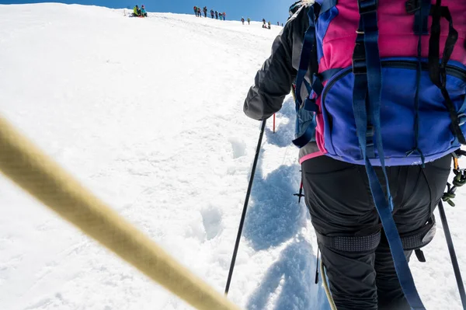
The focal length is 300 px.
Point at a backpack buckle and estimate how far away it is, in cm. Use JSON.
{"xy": [359, 59], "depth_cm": 59.5}
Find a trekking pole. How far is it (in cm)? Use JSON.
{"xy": [244, 208], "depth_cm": 114.0}
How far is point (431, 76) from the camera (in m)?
0.585
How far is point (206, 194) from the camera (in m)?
1.386
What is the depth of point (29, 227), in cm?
106.8
